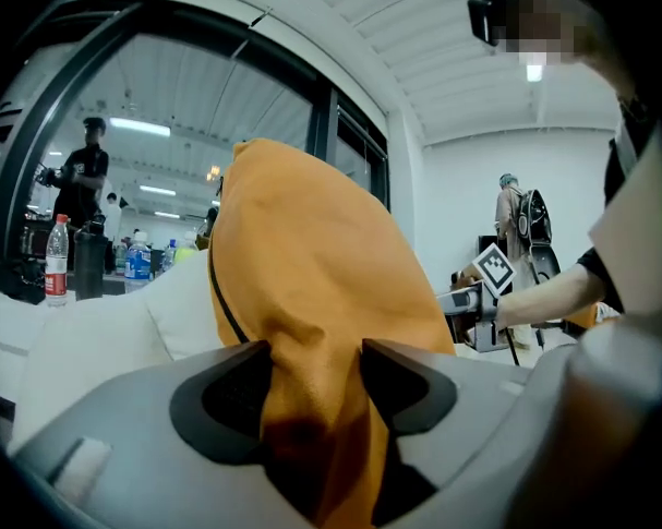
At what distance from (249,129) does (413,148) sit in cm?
264.9

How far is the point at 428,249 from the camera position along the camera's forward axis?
5.875 ft

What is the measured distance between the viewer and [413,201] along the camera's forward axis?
57.28 inches

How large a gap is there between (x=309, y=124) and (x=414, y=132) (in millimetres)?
1765

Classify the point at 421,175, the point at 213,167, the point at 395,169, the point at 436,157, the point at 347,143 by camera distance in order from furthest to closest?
the point at 213,167 → the point at 436,157 → the point at 421,175 → the point at 395,169 → the point at 347,143

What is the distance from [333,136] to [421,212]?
118.9cm

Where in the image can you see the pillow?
(314,271)

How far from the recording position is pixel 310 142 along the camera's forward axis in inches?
42.49

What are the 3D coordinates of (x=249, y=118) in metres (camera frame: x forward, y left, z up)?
(1.962, 1.293, 2.380)

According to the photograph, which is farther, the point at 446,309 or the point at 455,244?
the point at 455,244

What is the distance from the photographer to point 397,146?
1.56 meters

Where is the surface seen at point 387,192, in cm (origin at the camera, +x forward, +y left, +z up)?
(162.4, -60.3, 76.0)

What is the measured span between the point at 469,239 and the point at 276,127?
345.4cm

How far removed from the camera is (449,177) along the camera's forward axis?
2.03 metres

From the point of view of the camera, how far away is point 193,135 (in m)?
1.94

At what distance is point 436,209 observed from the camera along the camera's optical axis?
2.15 m

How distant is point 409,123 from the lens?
171.1 cm

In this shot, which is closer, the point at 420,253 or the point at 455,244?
the point at 420,253
